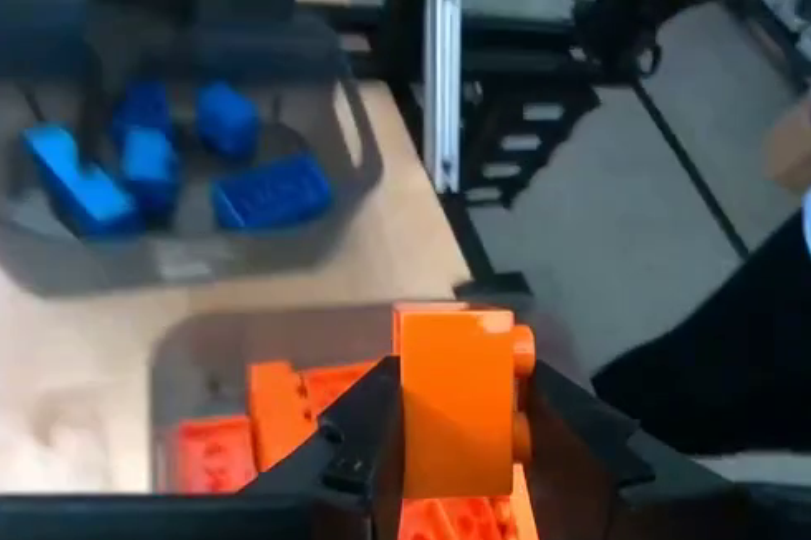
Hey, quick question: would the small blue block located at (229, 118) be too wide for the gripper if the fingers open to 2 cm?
Yes

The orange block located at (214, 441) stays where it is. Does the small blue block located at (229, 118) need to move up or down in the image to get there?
down

